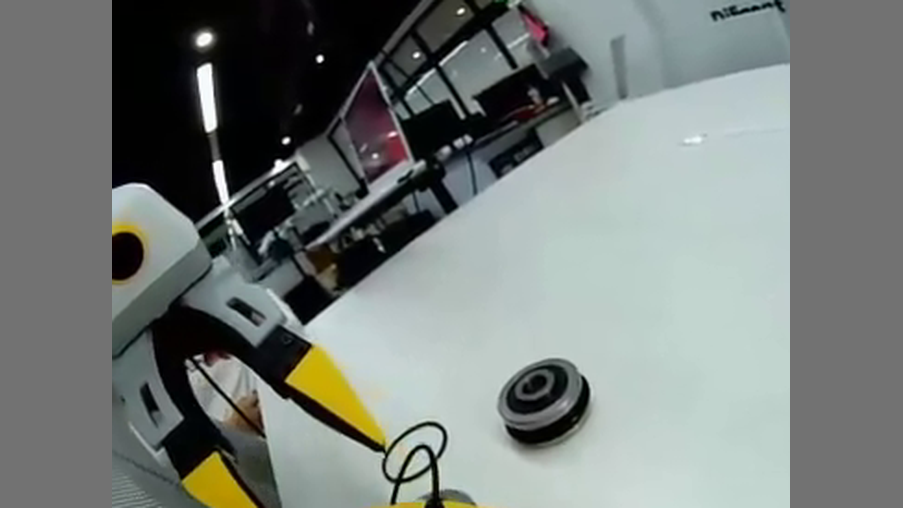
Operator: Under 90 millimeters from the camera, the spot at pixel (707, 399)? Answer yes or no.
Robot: no
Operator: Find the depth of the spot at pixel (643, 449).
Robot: ~126 millimeters
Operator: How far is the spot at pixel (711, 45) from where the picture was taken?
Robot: ~1558 millimeters
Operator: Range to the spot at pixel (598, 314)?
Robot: ~226 millimeters
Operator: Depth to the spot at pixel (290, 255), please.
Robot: ~3462 millimeters
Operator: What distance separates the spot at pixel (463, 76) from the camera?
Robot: ~3850 millimeters
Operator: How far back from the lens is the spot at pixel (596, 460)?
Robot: ~134 millimeters
